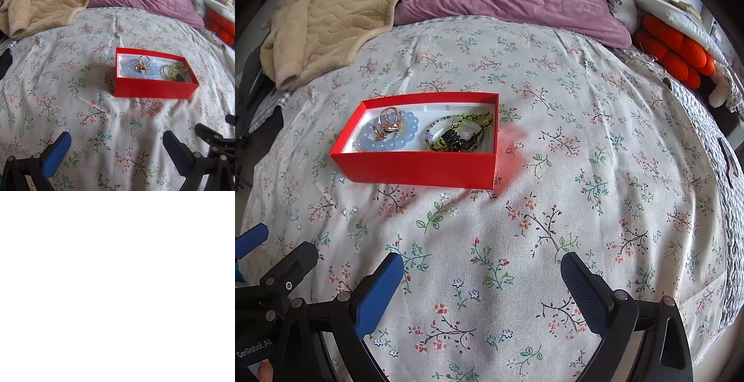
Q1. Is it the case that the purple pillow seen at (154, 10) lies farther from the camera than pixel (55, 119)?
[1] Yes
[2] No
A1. [1]

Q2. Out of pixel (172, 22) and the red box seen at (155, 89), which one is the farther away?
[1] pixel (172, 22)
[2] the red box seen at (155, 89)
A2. [1]

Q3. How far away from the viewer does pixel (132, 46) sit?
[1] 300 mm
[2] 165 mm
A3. [1]

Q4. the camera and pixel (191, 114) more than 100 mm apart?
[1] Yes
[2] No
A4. [1]

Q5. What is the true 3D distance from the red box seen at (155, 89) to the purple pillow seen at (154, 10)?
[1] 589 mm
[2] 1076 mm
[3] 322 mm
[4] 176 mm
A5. [1]

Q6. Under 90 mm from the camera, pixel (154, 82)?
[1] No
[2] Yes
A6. [1]

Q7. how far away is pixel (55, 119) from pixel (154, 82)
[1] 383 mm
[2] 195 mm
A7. [2]

